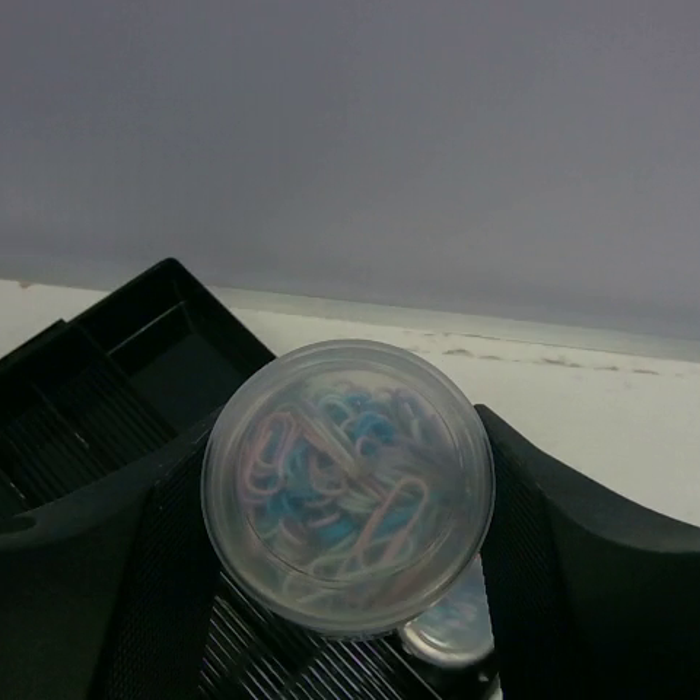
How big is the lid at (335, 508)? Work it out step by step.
Physical size ≈ 5.6 cm
Edges: (283, 614), (412, 354)
Size in the image = √((412 - 283)² + (614 - 354)²) = 290 px
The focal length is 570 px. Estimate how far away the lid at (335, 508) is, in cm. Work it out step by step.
Distance from the camera = focal length × physical size / size in the image = 570 × 5.6 / 290 = 11.0 cm
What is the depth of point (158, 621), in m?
0.093
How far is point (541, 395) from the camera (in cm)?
41.4
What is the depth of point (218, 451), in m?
0.114
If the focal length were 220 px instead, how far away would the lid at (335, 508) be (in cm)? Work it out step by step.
Distance from the camera = focal length × physical size / size in the image = 220 × 5.6 / 290 = 4.2 cm
